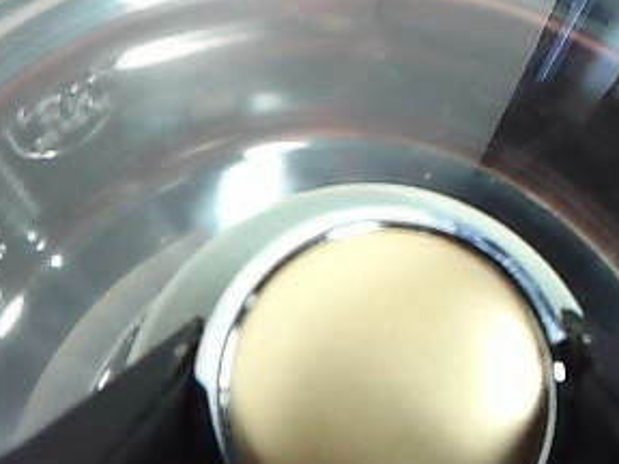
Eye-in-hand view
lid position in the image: (218, 87)
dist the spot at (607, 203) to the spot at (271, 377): 0.142 meters
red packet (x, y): Red packet not found
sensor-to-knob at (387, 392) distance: 0.105 meters
